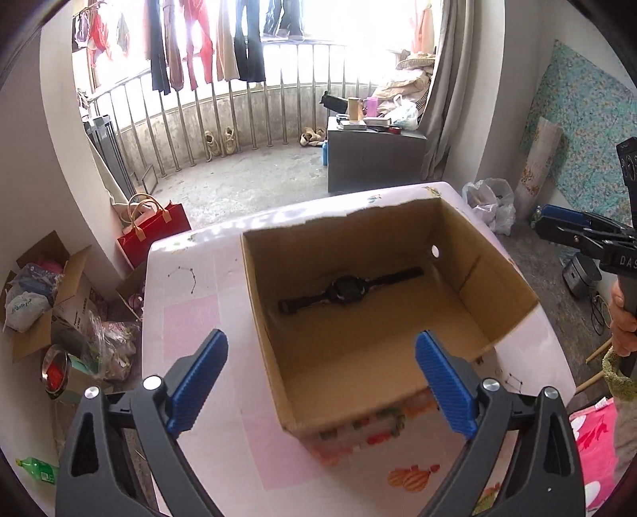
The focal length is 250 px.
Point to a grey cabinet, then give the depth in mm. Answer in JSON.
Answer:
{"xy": [374, 159], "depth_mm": 1356}

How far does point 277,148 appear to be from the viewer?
6.843ft

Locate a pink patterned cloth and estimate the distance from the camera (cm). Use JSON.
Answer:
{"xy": [191, 318], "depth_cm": 33.5}

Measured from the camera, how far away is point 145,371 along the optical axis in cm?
27.1

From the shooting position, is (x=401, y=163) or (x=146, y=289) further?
(x=401, y=163)

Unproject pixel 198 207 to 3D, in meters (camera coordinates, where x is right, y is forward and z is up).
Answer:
(-0.823, 1.494, 0.406)

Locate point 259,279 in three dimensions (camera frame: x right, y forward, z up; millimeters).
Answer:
(-83, 334, -17)

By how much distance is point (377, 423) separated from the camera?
9.66 inches

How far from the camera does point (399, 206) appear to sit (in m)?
0.334

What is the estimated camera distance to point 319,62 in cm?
167.3

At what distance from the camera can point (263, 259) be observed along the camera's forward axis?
31.6 cm

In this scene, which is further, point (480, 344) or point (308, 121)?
point (308, 121)

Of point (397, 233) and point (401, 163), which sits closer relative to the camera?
point (397, 233)

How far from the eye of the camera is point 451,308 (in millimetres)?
345

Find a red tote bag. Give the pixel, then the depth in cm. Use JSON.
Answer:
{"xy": [155, 235], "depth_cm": 97.4}

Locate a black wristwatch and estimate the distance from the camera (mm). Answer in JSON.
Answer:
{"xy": [344, 290], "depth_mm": 354}

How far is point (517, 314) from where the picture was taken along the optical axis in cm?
23.7

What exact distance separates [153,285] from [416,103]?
5.962 feet

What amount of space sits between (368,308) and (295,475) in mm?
251

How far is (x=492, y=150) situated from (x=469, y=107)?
0.322 meters

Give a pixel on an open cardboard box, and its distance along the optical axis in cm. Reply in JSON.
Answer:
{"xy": [358, 239], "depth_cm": 34.7}

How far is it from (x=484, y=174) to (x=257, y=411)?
71.77 inches
